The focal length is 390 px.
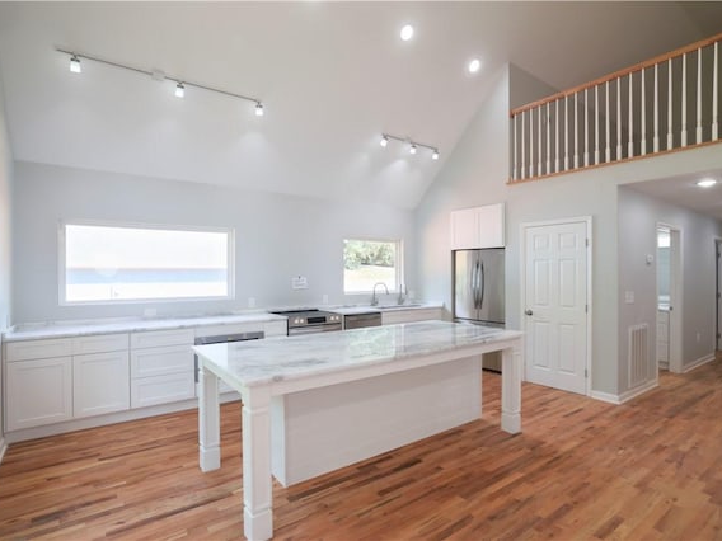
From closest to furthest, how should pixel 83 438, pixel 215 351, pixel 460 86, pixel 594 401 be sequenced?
pixel 215 351
pixel 83 438
pixel 594 401
pixel 460 86

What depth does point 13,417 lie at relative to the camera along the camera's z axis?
2.99 meters

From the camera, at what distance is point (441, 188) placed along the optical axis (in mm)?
6009

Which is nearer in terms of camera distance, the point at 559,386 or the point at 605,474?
the point at 605,474

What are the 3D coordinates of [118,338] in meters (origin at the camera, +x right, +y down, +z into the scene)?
(-2.19, 0.62, 3.44)

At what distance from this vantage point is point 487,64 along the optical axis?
4.88 meters

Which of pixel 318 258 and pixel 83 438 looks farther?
pixel 318 258

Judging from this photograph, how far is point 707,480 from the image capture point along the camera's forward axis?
2631mm

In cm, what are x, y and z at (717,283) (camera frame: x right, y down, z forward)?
(576, 22, 645)

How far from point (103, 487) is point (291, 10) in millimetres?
3931

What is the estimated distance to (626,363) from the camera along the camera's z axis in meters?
4.28

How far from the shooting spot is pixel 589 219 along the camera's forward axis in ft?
14.1

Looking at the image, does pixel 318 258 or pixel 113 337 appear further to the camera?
pixel 318 258

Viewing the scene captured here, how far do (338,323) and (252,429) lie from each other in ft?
9.85

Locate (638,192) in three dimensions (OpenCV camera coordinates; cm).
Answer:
(309, -87, 442)

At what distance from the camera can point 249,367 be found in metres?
2.12

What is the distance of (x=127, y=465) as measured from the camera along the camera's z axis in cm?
275

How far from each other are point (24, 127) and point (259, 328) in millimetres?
2796

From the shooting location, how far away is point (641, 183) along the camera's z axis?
4008 mm

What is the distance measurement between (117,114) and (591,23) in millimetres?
5536

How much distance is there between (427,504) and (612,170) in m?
3.77

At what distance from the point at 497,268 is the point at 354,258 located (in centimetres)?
205

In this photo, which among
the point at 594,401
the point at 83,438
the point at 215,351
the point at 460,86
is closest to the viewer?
the point at 215,351
